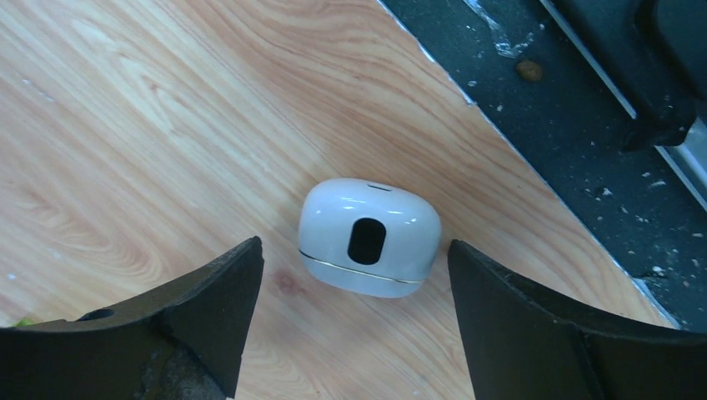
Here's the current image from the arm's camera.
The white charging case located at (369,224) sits 2.6 cm from the gripper's fingertips.
